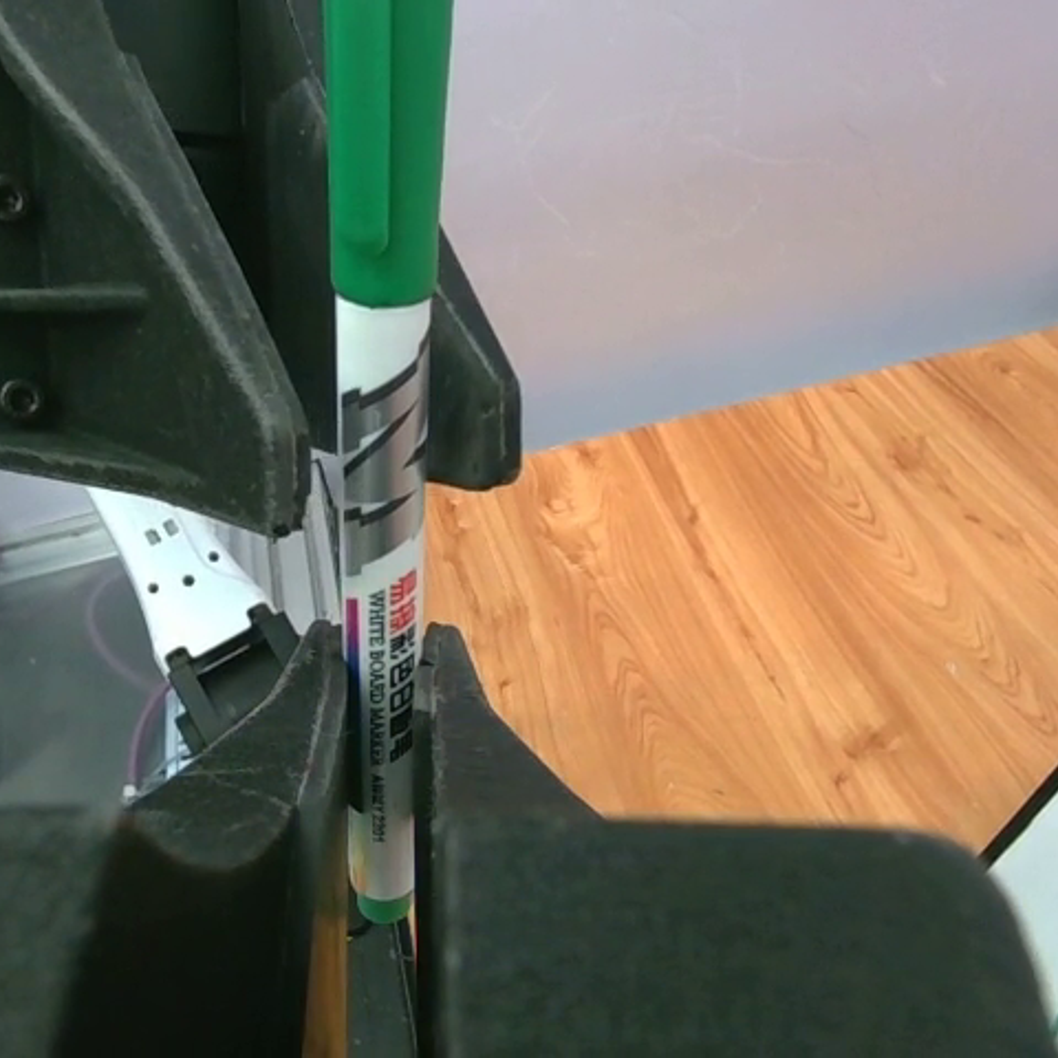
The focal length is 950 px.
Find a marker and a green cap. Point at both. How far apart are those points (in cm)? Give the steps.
Marker: pixel (397, 60), depth ≈ 8.1 cm
Green cap: pixel (384, 175), depth ≈ 8.5 cm
Gap in the image plane ≈ 0.8 cm
Depth gap = 8.5 - 8.1 = 0.4 cm
Total distance = √(gap in the image plane² + depth gap²) = √(0.8² + 0.4²) = 0.9 cm
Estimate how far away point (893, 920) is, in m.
0.032
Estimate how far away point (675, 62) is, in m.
0.633
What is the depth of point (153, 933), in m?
0.040
